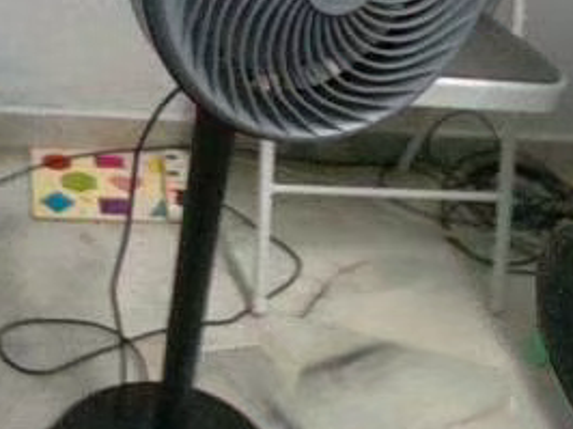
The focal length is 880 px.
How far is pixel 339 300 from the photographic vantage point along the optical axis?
1.304 meters

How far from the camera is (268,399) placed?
44.05 inches

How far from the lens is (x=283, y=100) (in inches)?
23.77

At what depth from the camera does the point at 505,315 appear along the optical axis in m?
1.364

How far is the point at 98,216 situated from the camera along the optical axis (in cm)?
131.5

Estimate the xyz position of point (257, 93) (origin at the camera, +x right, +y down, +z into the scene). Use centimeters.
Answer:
(-2.1, -8.2, 59.4)

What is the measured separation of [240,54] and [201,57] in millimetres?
26

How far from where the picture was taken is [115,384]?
1.068 meters

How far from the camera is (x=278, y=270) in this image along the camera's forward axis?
132.5 cm

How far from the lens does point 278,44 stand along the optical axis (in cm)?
58.5

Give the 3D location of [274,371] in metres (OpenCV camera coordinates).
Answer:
(-0.018, 0.206, 1.160)

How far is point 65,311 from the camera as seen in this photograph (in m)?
1.158

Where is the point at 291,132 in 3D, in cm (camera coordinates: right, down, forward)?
(0.2, -5.7, 61.3)
